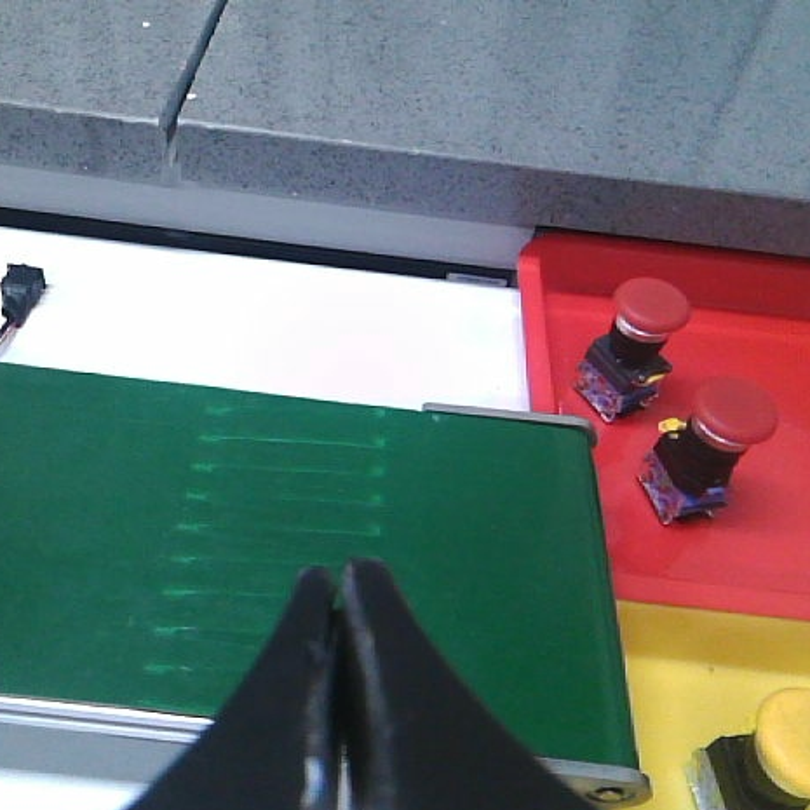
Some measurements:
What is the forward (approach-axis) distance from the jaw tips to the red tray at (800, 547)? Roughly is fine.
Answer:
Approximately 0.27m.
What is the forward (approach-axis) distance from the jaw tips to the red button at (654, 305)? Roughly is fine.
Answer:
Approximately 0.32m.
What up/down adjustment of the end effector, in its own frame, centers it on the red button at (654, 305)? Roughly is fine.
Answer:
Down 0.04m.
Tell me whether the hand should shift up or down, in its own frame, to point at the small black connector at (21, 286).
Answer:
Down.
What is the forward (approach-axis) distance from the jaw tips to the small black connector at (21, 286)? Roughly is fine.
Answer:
Approximately 0.40m.
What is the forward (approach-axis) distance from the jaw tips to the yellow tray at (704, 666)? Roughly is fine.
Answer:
Approximately 0.22m.
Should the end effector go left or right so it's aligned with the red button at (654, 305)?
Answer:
Right.
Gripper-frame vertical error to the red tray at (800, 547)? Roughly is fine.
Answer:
Down 0.15m.
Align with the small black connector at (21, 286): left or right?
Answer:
Left.
